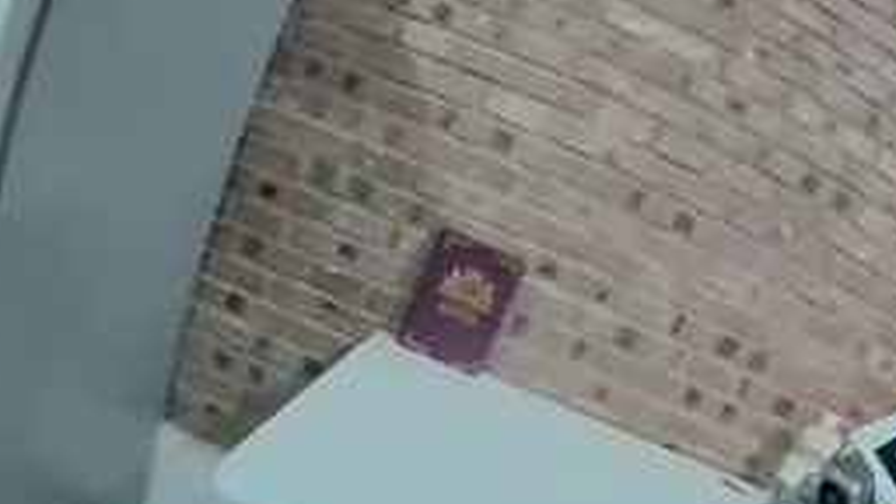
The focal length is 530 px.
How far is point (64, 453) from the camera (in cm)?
67.3
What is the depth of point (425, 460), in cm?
58.8
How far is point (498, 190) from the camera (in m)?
0.904
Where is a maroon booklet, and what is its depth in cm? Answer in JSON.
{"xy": [463, 292], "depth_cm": 90.0}
